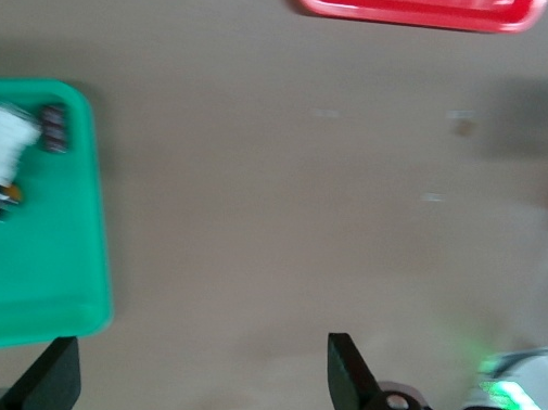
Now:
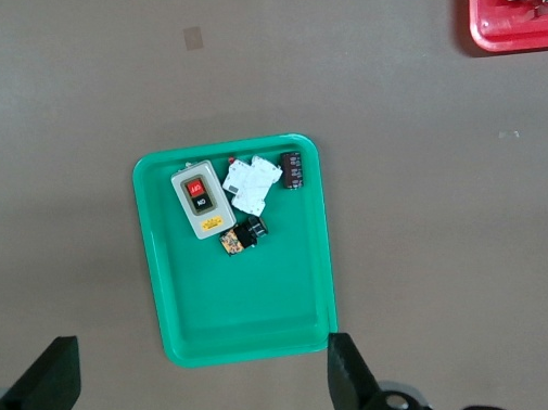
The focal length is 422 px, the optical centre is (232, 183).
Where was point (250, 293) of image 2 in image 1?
[2, 270]
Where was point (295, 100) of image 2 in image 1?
[65, 31]
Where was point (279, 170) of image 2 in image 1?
[36, 129]
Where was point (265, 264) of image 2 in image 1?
[21, 237]
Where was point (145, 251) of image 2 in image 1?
out of view
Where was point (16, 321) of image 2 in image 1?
out of view
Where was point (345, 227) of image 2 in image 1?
[127, 199]
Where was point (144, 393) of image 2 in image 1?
out of view
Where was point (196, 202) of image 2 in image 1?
out of view
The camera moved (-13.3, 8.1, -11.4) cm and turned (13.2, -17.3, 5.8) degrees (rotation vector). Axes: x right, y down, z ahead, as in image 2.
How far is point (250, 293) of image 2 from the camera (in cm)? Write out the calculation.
Match in image 1: (2, 270)
Lens distortion: small
With the camera's turn undone = (2, 270) rotated by (-13.2, 17.3, -5.8) degrees = (151, 380)
Shift in x = 151 − 250 = -99 px
Pixels from centre = 151 − 232 = -81 px
Depth = (focal length × move right − pixels from centre × move ahead) ÷ shift = (422 × (-13.3) − (-81) × (-11.4)) ÷ (-99) = (-5612.6 − 923.4) ÷ (-99) = -6536 ÷ (-99) = 66.0 cm
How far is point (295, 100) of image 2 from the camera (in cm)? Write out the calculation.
Match in image 1: (65, 31)
Lens distortion: small
With the camera's turn undone = (65, 31) rotated by (-13.2, 17.3, -5.8) degrees = (197, 150)
Shift in x = 197 − 295 = -98 px
Pixels from centre = 197 − 232 = -35 px
Depth = (focal length × move right − pixels from centre × move ahead) ÷ shift = (422 × (-13.3) − (-35) × (-11.4)) ÷ (-98) = (-5612.6 − 399) ÷ (-98) = -6011.6 ÷ (-98) = 61.3 cm
